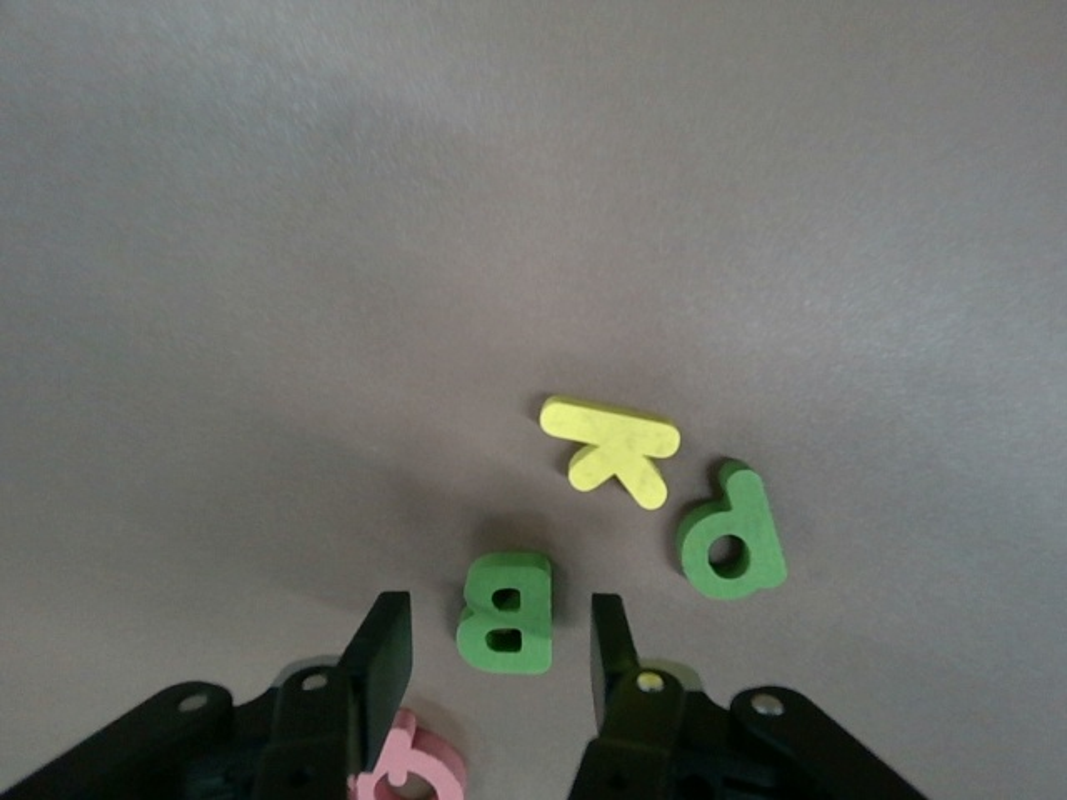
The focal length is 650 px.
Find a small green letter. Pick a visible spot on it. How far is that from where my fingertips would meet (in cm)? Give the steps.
Where the fingertips would meet: pixel (498, 651), depth ≈ 16.4 cm
Small green letter: pixel (739, 515), depth ≈ 15.6 cm
Forward = object depth − fingertip depth = 15.6 − 16.4 = -0.8 cm
Right of the fingertips ≈ 5.9 cm
Down from the fingertips ≈ -3.6 cm
Total distance = √(forward² + right² + down²) = √((-0.8)² + 5.9² + (-3.6)²) = 7.0 cm
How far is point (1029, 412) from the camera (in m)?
0.154
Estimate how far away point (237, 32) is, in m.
0.144
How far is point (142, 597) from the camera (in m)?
0.179
